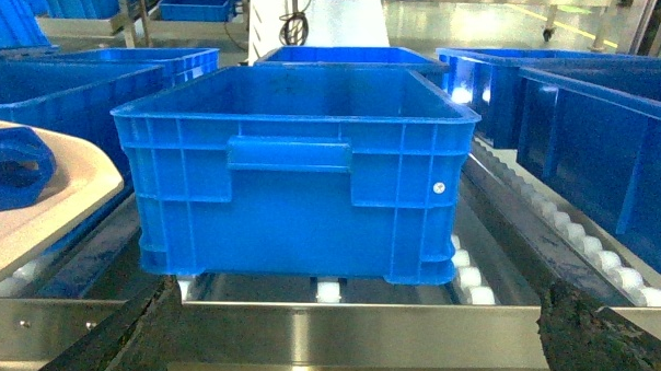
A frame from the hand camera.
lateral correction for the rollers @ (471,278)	right
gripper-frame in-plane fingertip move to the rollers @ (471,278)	right 13.6 cm; down 21.4 cm
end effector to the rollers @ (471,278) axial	25.1 cm
